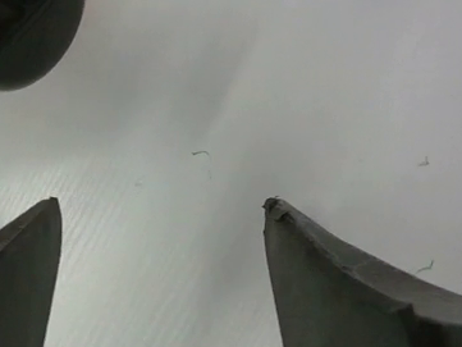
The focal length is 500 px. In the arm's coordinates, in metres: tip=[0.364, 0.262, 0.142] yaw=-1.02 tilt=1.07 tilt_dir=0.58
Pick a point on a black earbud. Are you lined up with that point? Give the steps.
Black earbud: pixel (13, 28)
Going straight down, the gripper lands at: (174, 225)
Gap right in the picture ≈ -0.040 m
Gap up in the picture ≈ 0.047 m
Picture right, in the arm's axes = (cos(yaw), sin(yaw)) = (cos(-1.02), sin(-1.02)) = (0.523, -0.852)
Picture up, in the arm's axes = (-sin(yaw), cos(yaw)) = (0.852, 0.523)
Move = gap right × picture right + gap up × picture up = -0.040 × (0.523, -0.852) + 0.047 × (0.852, 0.523) = (0.019, 0.059) m
New position = tip + move = (0.364, 0.262) + (0.019, 0.059) = (0.383, 0.321) m
Distance to move = √(0.019² + 0.059²) = 0.062 m
Lined up (within 0.02 m)? 0.062 ≥ 0.02, so no
